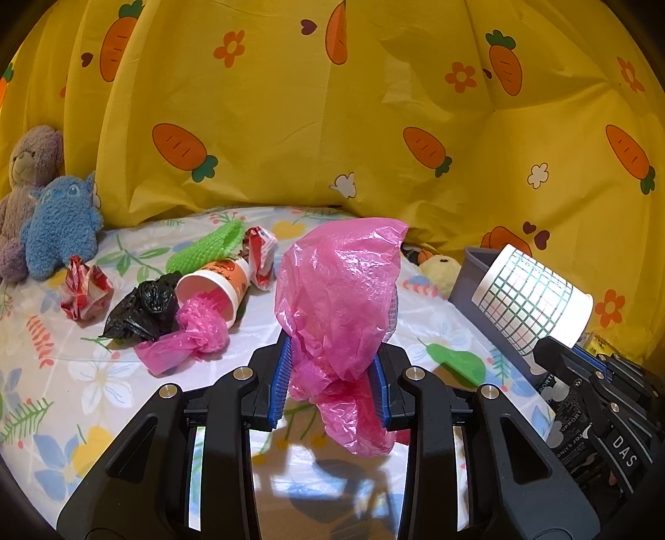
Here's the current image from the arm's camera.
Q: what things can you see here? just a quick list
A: plastic bags, paper cups, crumpled wrappers, plush toys, grey bin, grippers
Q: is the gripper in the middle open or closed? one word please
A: closed
Q: does the yellow plush located at (x=440, y=266) sit closer to the lens than the point at (x=131, y=321) does
A: no
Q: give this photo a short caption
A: gripper holding a crumpled pink plastic bag
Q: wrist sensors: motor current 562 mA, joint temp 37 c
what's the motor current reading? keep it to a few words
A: 562 mA
Q: Need depth of the yellow carrot-print curtain located at (x=332, y=124) from the camera.
A: approx. 392 mm
Q: Along the viewing direction, how far away is the orange paper cup located at (x=220, y=286)?
A: approx. 225 mm
